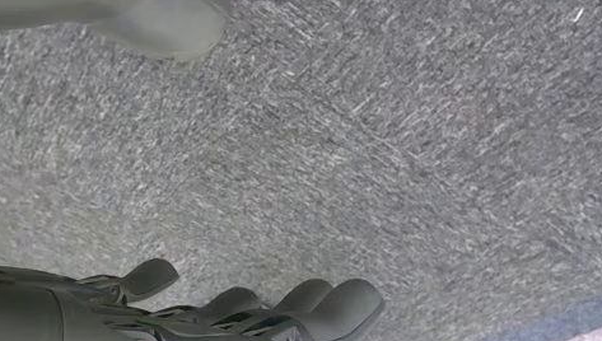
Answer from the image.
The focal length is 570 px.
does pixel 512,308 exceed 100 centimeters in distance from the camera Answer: yes
